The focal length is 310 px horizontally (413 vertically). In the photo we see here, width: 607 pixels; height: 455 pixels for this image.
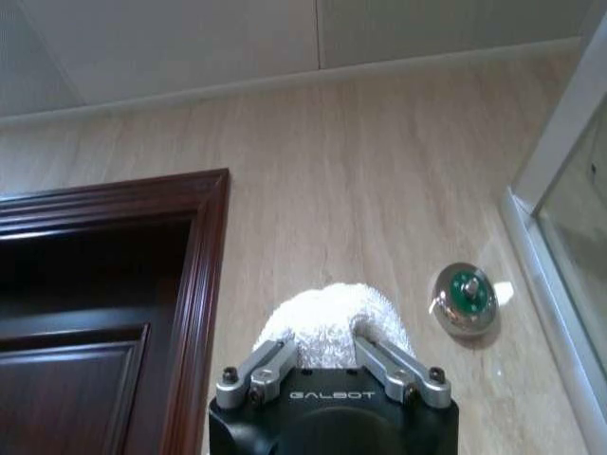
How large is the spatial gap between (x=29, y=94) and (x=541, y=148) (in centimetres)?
105.4

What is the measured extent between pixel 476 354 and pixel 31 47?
97.5 centimetres

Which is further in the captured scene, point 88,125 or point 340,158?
point 88,125

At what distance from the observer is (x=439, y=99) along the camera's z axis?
2.185 ft

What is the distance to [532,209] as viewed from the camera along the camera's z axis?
18.52 inches

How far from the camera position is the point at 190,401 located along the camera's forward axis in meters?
0.44

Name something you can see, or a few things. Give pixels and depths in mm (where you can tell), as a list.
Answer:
- towel [327,323]
- round metal fitting [465,299]: 450 mm

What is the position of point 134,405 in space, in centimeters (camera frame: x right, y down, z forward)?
(-30.8, 23.2, 54.8)

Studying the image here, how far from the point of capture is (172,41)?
26.11 inches

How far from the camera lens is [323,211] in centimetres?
58.2

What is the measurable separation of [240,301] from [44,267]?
445mm

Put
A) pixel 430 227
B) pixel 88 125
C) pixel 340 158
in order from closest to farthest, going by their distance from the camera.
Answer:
pixel 430 227 < pixel 340 158 < pixel 88 125

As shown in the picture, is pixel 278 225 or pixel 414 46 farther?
pixel 414 46

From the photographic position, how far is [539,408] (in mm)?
412

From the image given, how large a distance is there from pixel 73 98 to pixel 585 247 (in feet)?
3.39

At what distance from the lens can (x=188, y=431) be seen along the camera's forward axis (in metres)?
0.42

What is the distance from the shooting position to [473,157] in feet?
1.95

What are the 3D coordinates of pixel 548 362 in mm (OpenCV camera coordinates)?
(341, 138, 432)
